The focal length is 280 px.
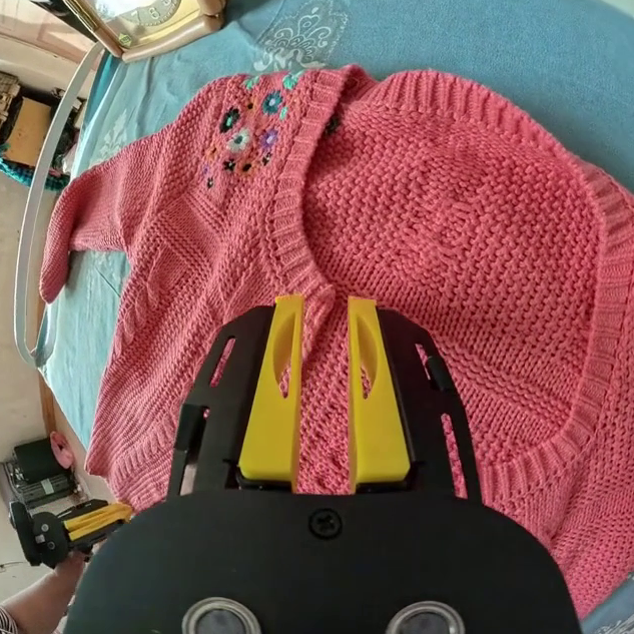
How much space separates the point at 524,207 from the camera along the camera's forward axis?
11.7cm

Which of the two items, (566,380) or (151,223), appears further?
(151,223)

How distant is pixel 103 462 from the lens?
0.309 meters

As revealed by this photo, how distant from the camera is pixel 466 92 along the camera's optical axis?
0.334ft

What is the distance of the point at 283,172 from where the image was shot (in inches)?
6.61

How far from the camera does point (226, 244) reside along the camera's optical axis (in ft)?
0.631

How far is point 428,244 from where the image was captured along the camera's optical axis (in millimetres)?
140

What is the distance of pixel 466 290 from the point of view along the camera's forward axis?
0.134 meters

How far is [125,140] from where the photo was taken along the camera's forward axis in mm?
293

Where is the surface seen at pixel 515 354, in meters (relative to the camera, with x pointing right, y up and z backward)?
(0.104, -0.020, -0.125)

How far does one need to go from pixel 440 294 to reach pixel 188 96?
0.322m

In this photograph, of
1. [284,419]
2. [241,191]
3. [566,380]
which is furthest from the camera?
[241,191]

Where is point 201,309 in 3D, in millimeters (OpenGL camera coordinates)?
(-86, 5, -199)

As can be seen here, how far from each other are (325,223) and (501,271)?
0.346ft

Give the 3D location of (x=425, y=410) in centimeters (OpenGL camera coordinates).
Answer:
(3.0, -2.6, -7.2)

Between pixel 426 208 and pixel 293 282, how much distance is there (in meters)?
0.089

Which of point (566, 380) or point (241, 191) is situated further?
point (241, 191)

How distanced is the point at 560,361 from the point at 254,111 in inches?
10.23

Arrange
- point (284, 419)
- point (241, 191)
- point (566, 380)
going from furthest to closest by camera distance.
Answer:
1. point (241, 191)
2. point (566, 380)
3. point (284, 419)

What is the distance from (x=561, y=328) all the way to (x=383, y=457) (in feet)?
0.408

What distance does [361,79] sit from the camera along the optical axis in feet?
0.462

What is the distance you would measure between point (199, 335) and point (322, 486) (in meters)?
0.141
